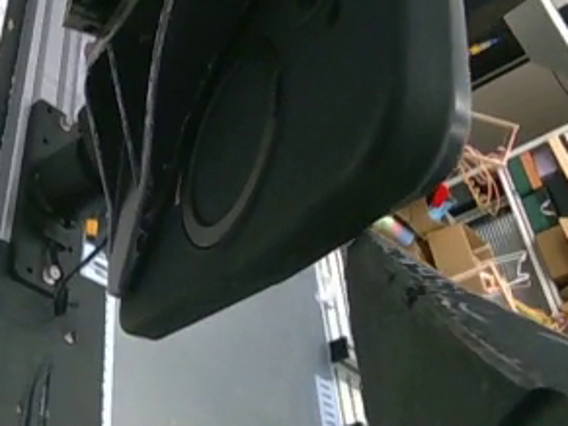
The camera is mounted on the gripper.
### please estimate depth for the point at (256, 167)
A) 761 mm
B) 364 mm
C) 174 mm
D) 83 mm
C)

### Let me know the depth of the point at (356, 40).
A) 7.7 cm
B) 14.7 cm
B)

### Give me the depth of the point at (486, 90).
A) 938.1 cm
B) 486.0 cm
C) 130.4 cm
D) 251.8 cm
B)

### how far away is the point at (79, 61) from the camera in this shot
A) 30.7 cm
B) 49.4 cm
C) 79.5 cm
C)

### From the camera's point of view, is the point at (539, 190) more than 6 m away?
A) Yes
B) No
B)

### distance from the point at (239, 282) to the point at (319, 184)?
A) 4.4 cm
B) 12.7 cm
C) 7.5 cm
A)

